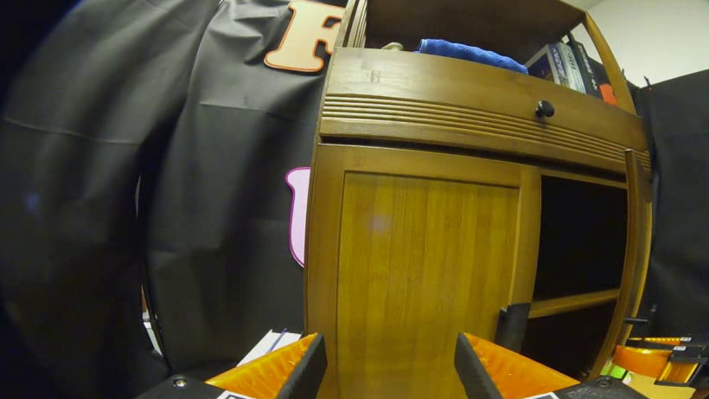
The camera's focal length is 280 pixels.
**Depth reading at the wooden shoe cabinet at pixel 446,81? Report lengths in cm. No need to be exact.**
30

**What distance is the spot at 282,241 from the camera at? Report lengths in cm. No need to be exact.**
65

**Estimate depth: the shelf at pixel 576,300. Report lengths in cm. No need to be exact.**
29

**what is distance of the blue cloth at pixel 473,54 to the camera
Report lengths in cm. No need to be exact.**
32

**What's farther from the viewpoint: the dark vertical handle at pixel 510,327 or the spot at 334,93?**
spot at 334,93

